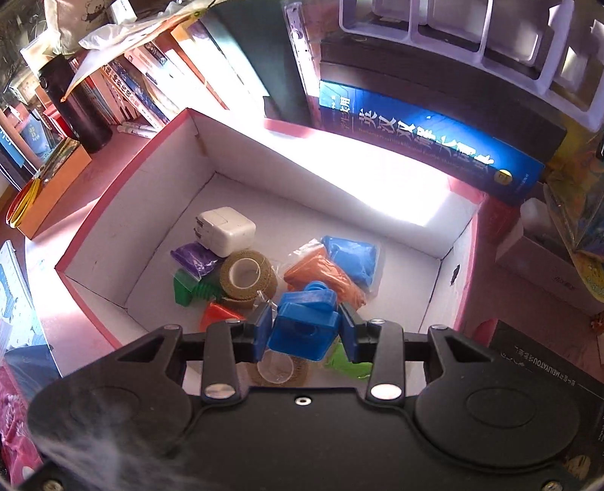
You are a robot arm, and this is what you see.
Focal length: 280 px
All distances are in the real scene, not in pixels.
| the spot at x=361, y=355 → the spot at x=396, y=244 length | 7.3 inches |
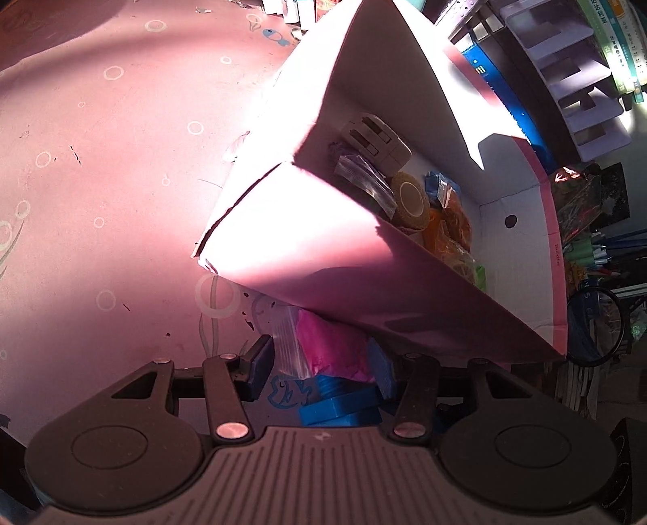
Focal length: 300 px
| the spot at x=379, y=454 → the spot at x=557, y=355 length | 8.4 inches |
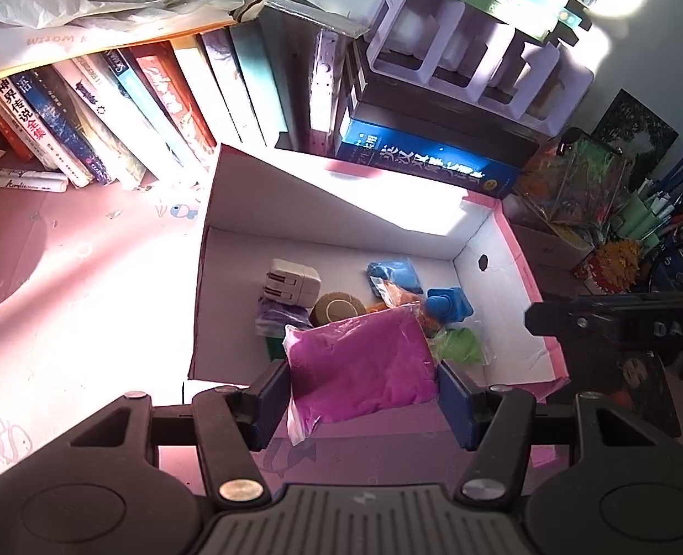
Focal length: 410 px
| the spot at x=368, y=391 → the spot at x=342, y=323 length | 1.1 inches |
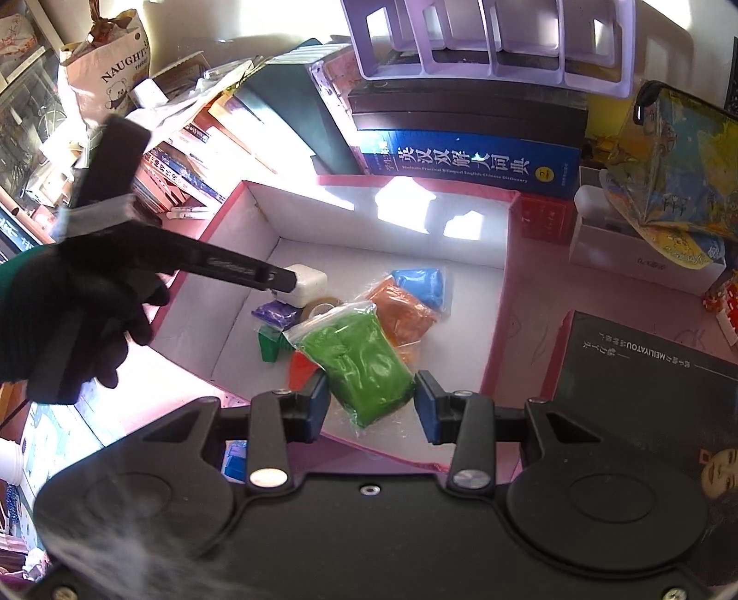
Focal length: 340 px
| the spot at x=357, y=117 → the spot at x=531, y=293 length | 9.2 inches |
